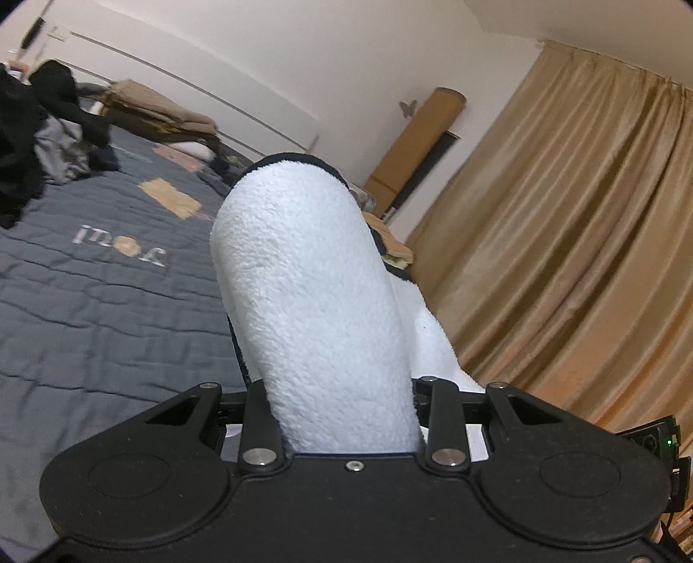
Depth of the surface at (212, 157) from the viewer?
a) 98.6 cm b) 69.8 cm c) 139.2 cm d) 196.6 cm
c

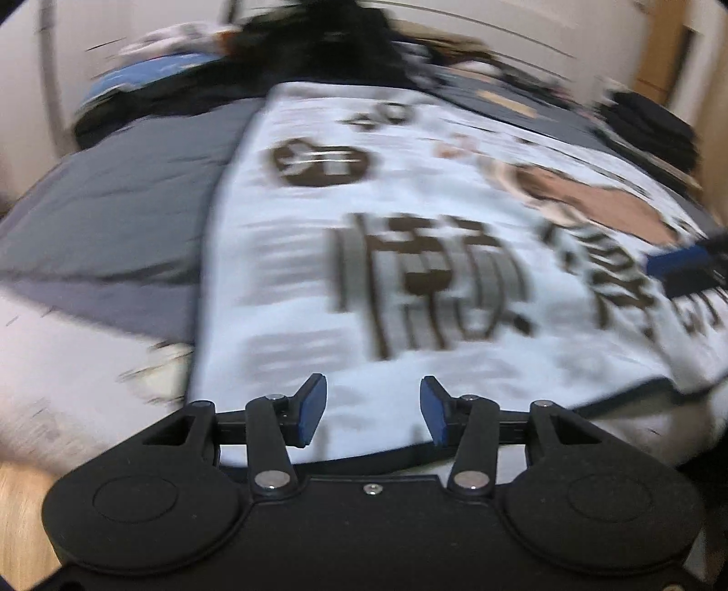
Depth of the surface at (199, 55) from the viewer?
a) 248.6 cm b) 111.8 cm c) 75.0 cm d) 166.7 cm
c

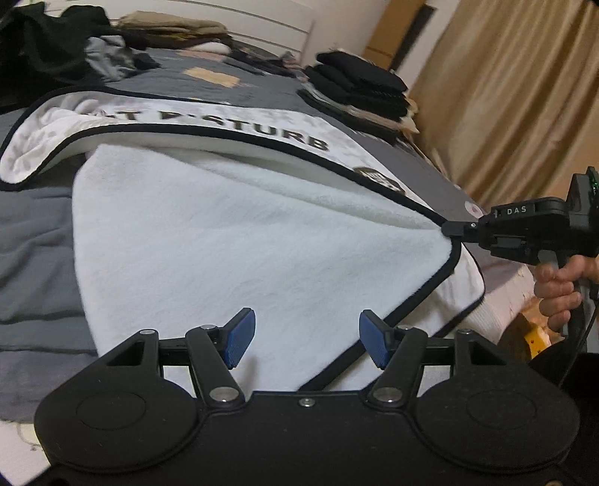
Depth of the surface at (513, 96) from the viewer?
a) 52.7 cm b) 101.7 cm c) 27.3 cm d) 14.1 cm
b

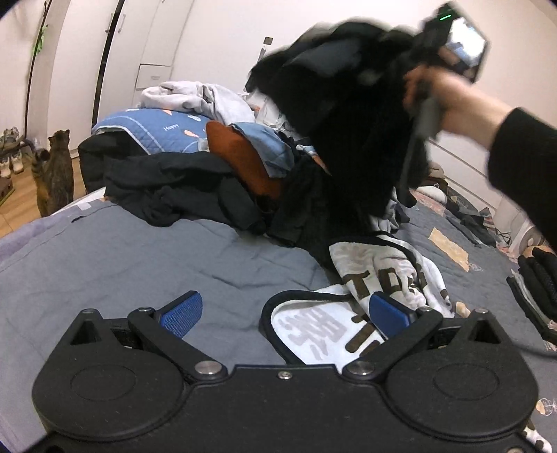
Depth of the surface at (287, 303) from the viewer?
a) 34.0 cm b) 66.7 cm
a

